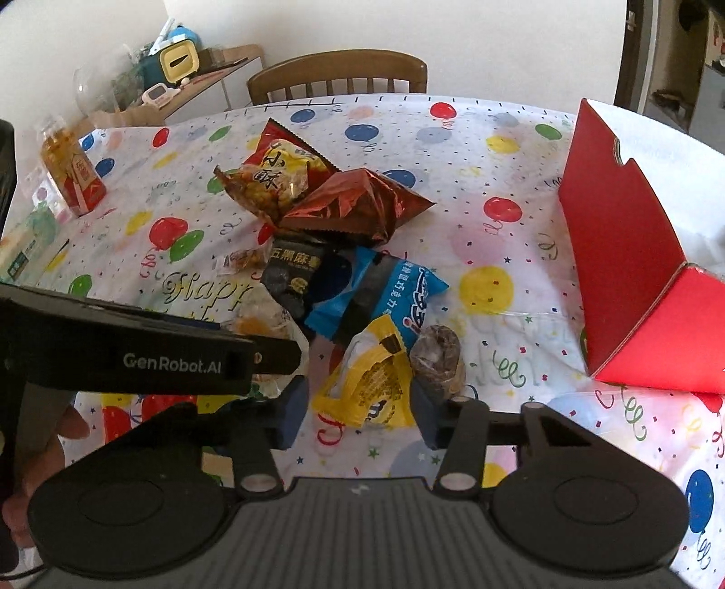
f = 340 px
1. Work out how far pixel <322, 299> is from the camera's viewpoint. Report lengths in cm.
About 21.3 cm from the camera.
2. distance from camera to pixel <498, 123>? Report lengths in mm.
About 386 mm.
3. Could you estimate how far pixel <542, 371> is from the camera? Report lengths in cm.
Its depth is about 18.0 cm.
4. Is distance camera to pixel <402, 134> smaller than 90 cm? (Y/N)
Y.
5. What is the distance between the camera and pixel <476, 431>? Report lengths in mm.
About 74 mm from the camera.
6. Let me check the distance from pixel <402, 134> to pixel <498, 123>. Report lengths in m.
Around 0.141 m.
